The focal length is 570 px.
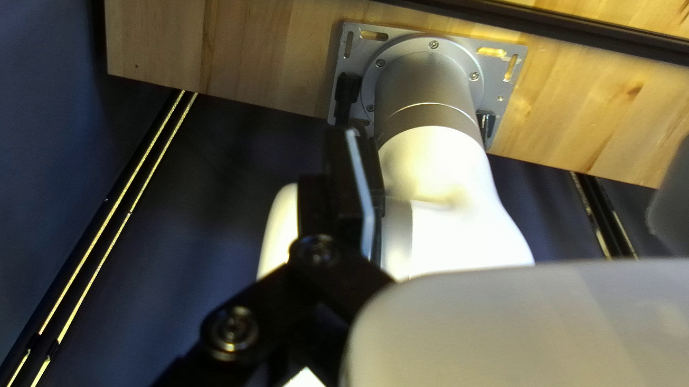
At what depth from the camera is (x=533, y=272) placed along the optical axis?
8.3 cm

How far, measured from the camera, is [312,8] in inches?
21.65

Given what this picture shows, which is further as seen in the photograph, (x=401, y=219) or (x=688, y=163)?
(x=401, y=219)

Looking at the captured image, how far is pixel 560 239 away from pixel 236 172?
0.481m

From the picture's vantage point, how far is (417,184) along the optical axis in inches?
16.04

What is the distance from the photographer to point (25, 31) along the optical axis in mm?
463

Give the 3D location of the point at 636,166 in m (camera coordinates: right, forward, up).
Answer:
(0.313, 0.648, 0.031)

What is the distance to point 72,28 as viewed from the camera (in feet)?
1.789

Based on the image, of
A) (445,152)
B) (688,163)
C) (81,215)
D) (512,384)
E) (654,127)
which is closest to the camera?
(512,384)

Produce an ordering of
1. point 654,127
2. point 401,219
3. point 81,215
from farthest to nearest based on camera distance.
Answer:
point 81,215
point 654,127
point 401,219

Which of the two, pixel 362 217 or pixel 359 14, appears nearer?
pixel 362 217

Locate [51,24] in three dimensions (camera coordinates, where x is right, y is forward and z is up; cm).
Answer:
(-27.9, 50.2, 16.1)

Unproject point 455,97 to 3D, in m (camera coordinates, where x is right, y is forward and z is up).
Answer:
(0.090, 0.474, 0.080)

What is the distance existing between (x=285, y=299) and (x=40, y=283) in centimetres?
63.3

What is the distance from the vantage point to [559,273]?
83 mm

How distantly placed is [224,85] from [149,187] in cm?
29.5

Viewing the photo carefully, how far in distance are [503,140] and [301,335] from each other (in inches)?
22.44

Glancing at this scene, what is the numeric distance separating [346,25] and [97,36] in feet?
0.939

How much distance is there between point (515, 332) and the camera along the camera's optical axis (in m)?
0.074

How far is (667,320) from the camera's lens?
0.077 meters

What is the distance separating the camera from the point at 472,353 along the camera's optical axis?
71mm

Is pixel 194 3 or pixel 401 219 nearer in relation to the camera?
pixel 401 219

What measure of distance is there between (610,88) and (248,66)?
0.368m
